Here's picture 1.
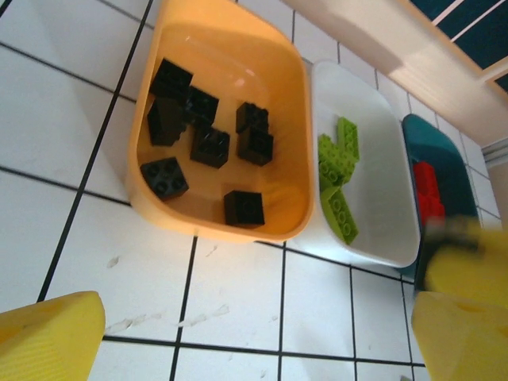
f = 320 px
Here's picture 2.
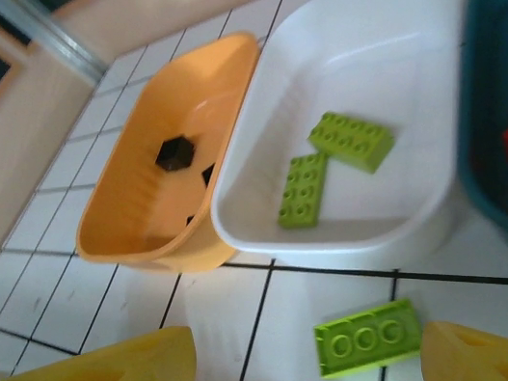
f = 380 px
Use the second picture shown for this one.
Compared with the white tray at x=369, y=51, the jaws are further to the left in the image.
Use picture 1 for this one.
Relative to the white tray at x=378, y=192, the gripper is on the left.
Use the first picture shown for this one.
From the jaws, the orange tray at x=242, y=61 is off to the left as seen in the photo.
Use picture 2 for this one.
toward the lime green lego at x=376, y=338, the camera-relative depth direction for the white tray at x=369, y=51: closer
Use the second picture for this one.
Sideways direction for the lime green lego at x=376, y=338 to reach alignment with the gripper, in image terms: left.
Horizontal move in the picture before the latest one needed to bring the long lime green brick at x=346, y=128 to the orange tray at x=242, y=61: left.
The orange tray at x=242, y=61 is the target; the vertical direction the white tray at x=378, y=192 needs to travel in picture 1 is up.
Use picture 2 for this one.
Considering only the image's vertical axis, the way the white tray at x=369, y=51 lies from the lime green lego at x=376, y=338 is up.
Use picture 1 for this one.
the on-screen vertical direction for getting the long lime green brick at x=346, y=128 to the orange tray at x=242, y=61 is up
